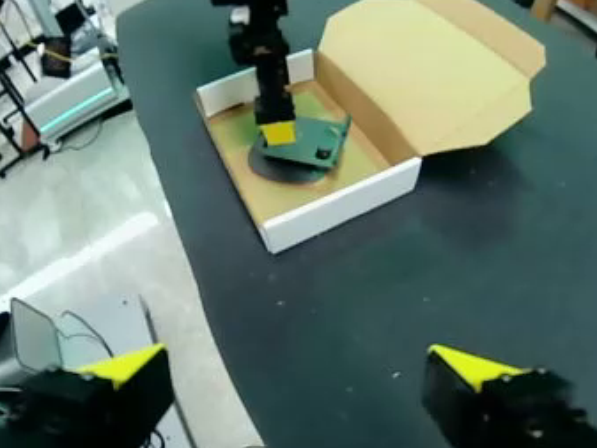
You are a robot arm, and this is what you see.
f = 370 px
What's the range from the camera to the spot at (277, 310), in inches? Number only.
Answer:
11.0
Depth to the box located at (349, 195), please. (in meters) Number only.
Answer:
0.286
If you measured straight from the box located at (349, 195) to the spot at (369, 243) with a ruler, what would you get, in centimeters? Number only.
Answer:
4.5
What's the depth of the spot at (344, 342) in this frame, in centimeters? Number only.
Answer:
26.2
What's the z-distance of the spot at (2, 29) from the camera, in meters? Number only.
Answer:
1.619
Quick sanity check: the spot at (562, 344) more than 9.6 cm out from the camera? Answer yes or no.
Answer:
Yes
